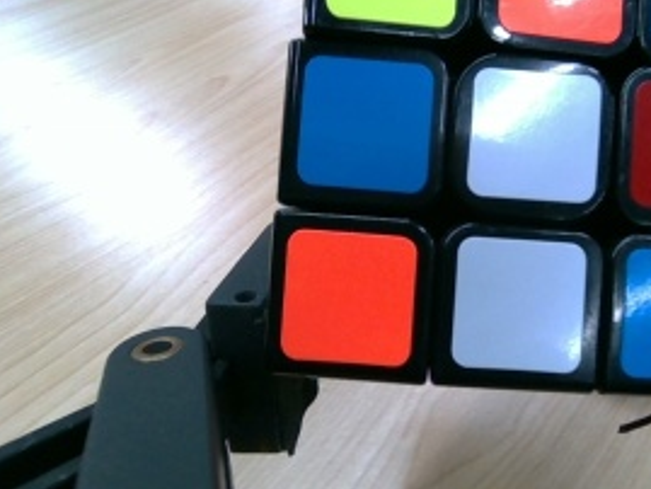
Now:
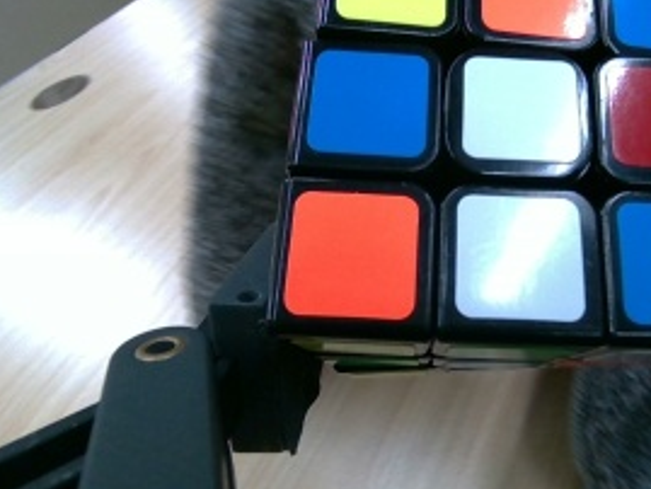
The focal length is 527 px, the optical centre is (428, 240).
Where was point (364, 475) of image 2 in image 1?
hidden
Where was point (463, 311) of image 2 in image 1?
moved
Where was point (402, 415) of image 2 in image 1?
hidden
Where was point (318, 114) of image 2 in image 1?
moved
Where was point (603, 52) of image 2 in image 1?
moved
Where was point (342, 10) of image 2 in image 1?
moved
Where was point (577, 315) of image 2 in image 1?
moved
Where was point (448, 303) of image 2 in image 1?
moved
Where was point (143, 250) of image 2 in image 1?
hidden
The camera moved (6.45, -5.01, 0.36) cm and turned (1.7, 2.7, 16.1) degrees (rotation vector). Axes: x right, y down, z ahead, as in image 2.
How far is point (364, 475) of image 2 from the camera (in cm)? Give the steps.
Match in image 1: hidden, so can't triangulate
Depth ≈ 16.5 cm
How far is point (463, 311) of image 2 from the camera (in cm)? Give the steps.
Match in image 1: it moved, so can't triangulate
Depth ≈ 6.1 cm
